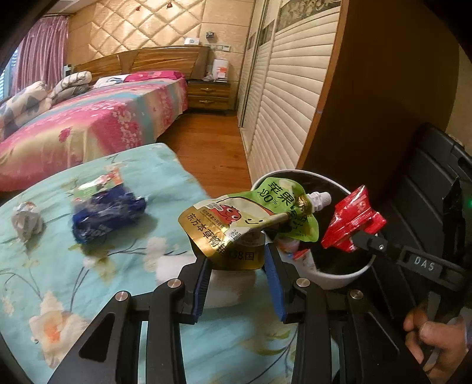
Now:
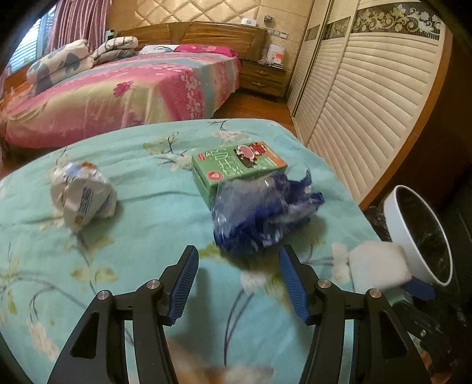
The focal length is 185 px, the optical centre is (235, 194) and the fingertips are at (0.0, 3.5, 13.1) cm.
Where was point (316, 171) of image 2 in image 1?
[171, 179]
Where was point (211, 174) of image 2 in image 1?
[76, 199]
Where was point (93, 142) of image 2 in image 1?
[38, 186]
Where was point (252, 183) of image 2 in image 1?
[85, 201]
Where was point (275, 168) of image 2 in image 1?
[113, 187]
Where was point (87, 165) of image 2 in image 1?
[29, 203]
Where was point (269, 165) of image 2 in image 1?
[110, 186]
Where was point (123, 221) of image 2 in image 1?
[45, 234]
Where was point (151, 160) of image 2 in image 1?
[63, 195]
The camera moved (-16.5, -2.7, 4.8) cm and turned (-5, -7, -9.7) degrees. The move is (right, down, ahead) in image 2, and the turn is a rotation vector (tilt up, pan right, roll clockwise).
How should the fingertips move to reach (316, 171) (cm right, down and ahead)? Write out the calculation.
Same point in image 1: (171, 179)
Lens distortion: too large to triangulate
Estimated depth ≈ 22.0 cm
Right of the camera ≈ 10.4 cm
Down from the camera ≈ -3.0 cm
Offset = (right, down, depth) - fingertips = (10.4, -3.0, 22.0) - (0.0, 3.5, 13.1) = (10.4, -6.5, 8.9) cm
Would closing now pinch that exact spot? no
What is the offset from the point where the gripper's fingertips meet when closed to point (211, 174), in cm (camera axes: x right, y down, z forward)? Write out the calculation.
Same point in image 1: (76, 199)
Lens distortion: too large to triangulate
Estimated depth ≈ 15.6 cm
Right of the camera = (x - centre x) × depth / focal length = (211 - 235) × 15.6 / 185 = -2.0 cm
Down from the camera = (y - centre y) × depth / focal length = (174 - 194) × 15.6 / 185 = -1.7 cm
Offset = (right, down, depth) - fingertips = (-2.0, -1.7, 15.6) - (0.0, 3.5, 13.1) = (-2.0, -5.2, 2.5) cm
Would closing now pinch that exact spot? no
